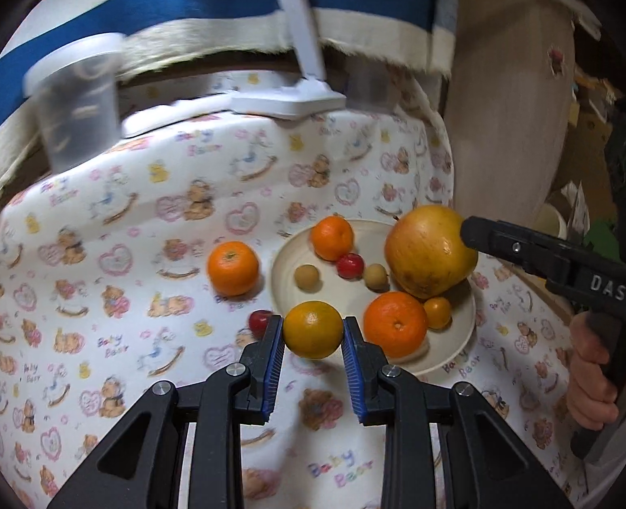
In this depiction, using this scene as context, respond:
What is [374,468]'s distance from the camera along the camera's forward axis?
0.368 feet

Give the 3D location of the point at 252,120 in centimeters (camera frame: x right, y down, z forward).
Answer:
(-5.4, -12.1, 19.6)

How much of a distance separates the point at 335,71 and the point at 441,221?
250 millimetres

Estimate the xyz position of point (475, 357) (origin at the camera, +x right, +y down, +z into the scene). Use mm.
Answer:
(147, 92, 174)

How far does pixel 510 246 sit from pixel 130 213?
0.864ft

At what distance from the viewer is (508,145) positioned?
0.244m

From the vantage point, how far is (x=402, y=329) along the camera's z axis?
15.8 centimetres

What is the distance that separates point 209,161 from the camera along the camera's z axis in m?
0.189

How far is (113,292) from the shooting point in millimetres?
182

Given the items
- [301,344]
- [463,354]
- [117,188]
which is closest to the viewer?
[301,344]

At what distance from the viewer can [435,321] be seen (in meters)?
0.187

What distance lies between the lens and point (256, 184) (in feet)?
0.744

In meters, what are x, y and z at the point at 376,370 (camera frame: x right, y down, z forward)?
(0.022, 0.040, 0.077)

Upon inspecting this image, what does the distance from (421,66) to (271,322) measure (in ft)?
0.960

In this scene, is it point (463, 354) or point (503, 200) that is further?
point (503, 200)

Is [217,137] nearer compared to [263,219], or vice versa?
[217,137]

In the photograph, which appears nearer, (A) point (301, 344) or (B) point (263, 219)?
(A) point (301, 344)

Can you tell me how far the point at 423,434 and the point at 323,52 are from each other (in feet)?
1.072

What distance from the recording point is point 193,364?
165mm

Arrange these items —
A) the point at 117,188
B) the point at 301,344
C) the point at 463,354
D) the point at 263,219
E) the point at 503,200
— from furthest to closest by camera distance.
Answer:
the point at 503,200 > the point at 263,219 > the point at 463,354 > the point at 117,188 > the point at 301,344

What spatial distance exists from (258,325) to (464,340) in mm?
161

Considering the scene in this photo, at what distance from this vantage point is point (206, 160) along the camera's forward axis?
0.187m

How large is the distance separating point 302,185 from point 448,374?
0.758 ft
